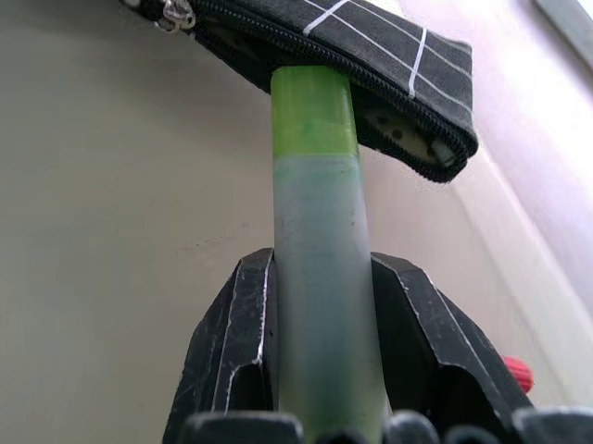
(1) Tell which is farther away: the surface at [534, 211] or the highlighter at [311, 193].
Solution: Given the surface at [534, 211] and the highlighter at [311, 193], the farther one from the lens is the surface at [534, 211].
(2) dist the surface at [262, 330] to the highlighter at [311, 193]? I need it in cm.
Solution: Measured in 3D, the distance from the surface at [262, 330] to the highlighter at [311, 193] is 3.8cm.
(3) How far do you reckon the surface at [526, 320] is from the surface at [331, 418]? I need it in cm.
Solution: The actual distance between the surface at [526, 320] and the surface at [331, 418] is close to 15.7cm.
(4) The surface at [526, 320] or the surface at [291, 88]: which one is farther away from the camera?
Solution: Between the surface at [526, 320] and the surface at [291, 88], the greater distance from the camera belongs to the surface at [526, 320].
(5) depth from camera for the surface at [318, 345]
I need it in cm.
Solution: From the viewpoint of this photo, the surface at [318, 345] is 7.7cm away.
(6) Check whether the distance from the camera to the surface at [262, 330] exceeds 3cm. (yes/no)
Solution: yes
